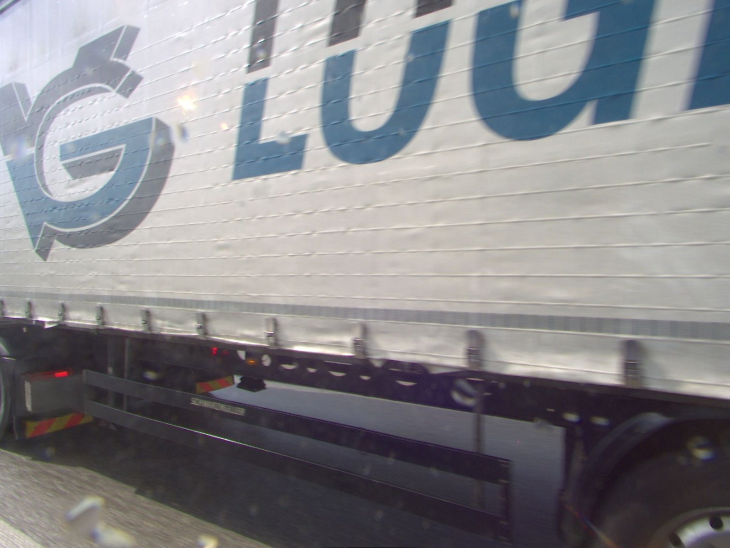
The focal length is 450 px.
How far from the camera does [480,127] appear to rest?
180 centimetres

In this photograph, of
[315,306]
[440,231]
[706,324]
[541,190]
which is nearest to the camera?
[706,324]

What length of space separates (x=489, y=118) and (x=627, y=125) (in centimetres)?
49

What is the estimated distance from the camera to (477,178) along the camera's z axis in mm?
1818

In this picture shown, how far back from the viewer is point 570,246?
4.97 feet

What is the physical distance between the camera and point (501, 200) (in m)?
1.76

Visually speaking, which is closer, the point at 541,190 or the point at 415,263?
the point at 541,190

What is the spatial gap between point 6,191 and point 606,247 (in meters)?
4.82

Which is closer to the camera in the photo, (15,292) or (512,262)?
(512,262)

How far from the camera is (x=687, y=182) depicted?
143 centimetres

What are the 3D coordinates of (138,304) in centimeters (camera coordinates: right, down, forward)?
(-148, 19, 295)

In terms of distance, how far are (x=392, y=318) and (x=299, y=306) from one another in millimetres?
491

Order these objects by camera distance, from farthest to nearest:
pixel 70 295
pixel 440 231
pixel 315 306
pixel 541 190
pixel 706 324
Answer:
pixel 70 295 > pixel 315 306 > pixel 440 231 > pixel 541 190 > pixel 706 324

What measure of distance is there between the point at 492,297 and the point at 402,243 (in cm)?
45

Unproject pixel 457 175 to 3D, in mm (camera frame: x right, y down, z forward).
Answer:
(390, -397, 1876)

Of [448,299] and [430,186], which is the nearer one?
[448,299]

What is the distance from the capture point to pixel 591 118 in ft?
5.08

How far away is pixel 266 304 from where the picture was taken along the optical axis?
2.33 meters

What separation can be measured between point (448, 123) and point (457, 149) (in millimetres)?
105

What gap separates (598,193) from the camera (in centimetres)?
151

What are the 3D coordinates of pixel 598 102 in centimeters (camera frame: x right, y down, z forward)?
(79, -55, 151)

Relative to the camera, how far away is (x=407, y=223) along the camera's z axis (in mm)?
1973

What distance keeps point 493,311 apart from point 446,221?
44cm
